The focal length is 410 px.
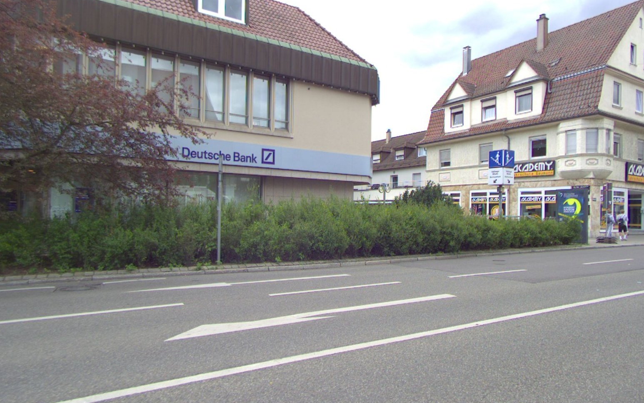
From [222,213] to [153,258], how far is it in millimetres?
2151

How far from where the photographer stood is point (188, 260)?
33.7ft

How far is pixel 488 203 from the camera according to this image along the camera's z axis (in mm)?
36659

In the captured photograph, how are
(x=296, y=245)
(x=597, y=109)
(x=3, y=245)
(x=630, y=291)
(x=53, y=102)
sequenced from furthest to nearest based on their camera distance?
(x=597, y=109)
(x=296, y=245)
(x=53, y=102)
(x=3, y=245)
(x=630, y=291)

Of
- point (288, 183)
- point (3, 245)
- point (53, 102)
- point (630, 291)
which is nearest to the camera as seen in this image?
point (630, 291)

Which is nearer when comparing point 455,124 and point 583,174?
point 583,174

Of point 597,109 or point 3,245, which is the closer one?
point 3,245

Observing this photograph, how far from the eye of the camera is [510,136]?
29.9m

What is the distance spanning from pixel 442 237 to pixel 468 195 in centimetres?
1973

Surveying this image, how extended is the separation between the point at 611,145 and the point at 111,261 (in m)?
30.9

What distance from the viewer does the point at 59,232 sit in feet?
30.2

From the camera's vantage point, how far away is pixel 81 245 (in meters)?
9.18

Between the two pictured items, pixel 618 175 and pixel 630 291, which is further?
pixel 618 175

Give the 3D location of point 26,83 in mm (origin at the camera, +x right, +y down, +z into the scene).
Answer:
(-6574, -2523, 8853)

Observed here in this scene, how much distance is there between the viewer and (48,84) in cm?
846

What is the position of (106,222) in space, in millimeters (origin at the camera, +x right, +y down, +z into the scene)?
(-5436, 521, 10051)

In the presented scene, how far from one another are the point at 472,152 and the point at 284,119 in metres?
19.5

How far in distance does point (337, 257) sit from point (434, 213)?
434cm

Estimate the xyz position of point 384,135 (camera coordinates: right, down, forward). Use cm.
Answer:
(767, -781, 5126)

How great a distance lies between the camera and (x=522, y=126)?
29151mm

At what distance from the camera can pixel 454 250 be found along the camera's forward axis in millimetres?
14254

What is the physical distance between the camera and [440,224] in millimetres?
14495

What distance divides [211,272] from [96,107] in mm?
5151
